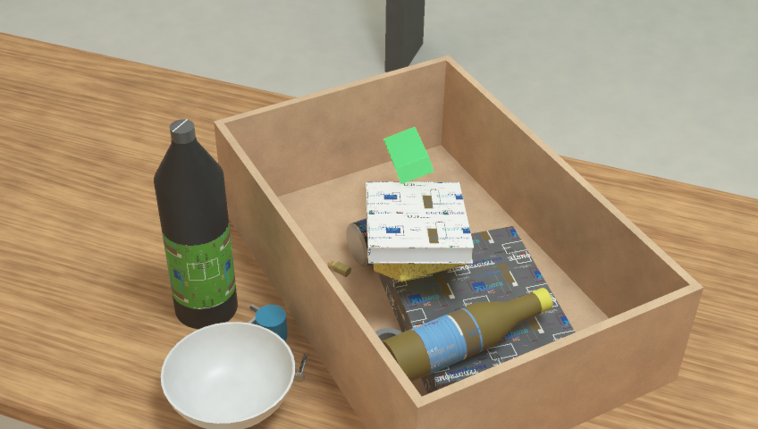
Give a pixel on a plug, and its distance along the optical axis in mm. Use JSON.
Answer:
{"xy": [340, 267], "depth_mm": 1518}

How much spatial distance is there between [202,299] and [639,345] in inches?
22.50

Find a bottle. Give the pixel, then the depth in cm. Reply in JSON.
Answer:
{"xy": [196, 231], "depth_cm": 132.8}

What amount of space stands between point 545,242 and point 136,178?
66.4 cm

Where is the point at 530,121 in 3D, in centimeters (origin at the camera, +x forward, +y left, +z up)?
(344.0, -49.8, 30.7)

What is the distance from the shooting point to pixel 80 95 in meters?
1.879

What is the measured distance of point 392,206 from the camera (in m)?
1.438

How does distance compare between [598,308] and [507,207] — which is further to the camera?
[507,207]

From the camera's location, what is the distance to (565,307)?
147.9 cm

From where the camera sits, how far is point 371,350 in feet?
3.955

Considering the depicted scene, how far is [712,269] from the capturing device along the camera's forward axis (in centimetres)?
154.6

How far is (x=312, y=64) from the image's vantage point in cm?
368.9

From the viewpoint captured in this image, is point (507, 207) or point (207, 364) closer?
point (207, 364)

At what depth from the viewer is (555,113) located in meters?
3.476

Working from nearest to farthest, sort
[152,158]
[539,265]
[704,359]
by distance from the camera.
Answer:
[704,359], [539,265], [152,158]

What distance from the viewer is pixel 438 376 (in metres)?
1.307

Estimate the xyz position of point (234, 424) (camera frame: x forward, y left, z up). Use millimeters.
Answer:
(1253, 173, -252)

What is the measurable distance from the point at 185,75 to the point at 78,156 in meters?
0.288

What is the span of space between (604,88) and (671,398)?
236.4cm
